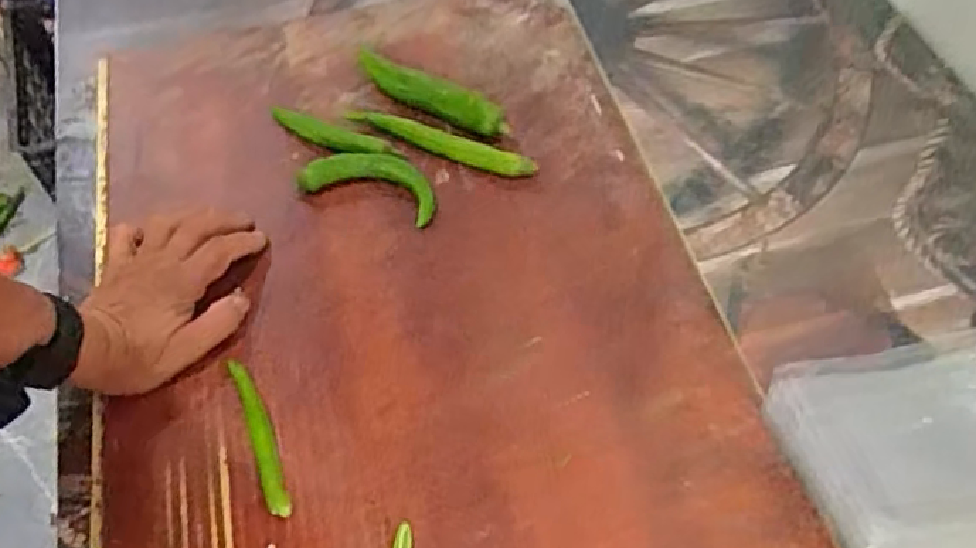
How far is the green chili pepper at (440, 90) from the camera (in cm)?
62.3
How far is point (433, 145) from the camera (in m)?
0.599
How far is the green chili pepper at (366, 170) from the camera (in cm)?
59.7
